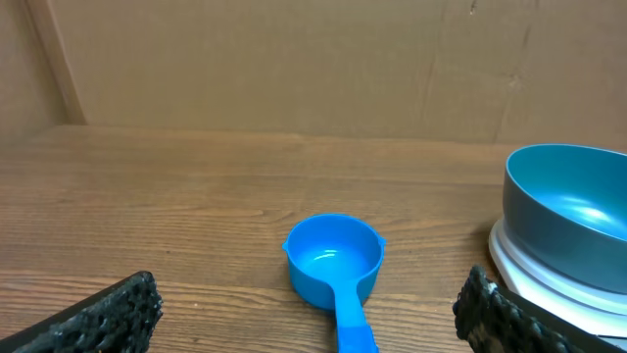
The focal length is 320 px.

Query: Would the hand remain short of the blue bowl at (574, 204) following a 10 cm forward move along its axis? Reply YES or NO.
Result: YES
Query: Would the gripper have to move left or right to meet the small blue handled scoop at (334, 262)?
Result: right
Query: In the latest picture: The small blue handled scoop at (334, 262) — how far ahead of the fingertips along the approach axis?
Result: around 17.7 cm
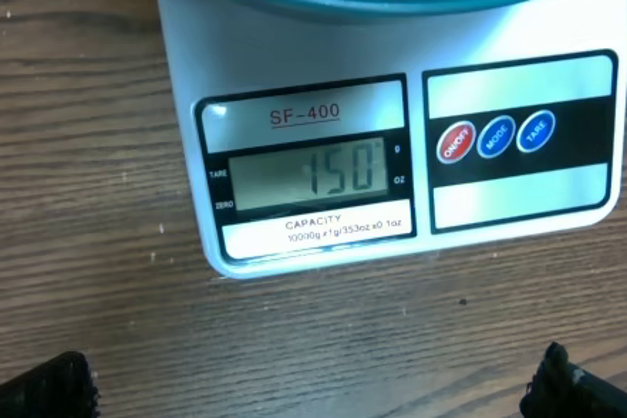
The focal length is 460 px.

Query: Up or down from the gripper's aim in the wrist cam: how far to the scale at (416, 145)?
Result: up by 2.6 cm
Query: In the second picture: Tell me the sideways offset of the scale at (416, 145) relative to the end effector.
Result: right by 3.2 cm
